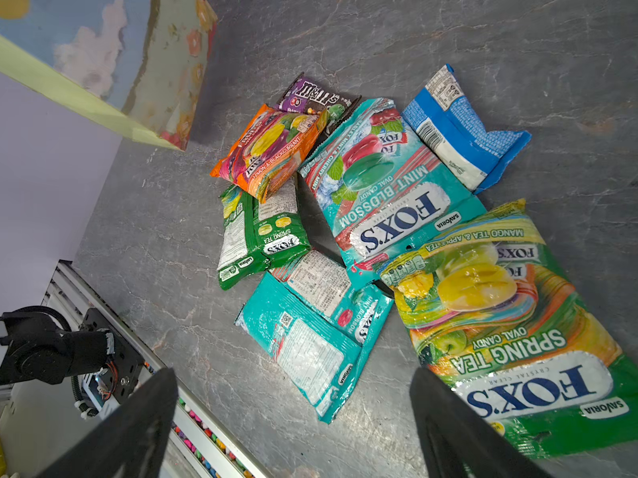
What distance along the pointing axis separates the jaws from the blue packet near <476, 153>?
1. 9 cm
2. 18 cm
2.
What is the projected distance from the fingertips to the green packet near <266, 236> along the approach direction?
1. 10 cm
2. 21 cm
2.
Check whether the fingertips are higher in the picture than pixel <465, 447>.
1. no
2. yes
2.
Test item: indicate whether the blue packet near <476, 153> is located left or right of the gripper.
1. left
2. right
2.
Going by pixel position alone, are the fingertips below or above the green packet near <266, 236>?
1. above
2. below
2.
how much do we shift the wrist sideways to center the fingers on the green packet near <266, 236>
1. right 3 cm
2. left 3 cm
2.
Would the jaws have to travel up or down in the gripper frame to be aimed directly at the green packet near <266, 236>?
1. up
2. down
2.
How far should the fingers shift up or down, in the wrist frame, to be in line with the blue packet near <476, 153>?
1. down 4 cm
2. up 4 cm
2.
